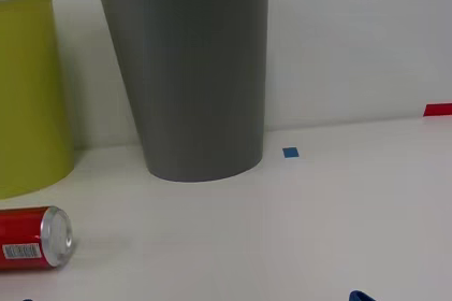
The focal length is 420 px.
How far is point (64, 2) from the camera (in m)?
0.60
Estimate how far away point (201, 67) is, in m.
0.44
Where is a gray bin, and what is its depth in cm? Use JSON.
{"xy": [193, 67], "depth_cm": 44.2}
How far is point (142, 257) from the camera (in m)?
0.37
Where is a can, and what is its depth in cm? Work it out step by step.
Pixel: (39, 235)
Edges: (2, 209), (5, 268)
Apparent size = √((5 - 2)² + (268 - 209)²) = 59 px
True size ≈ 5.0 cm
Distance from the camera = focal length · true size / apparent size = 420 · 5.0 / 59 = 35.6 cm
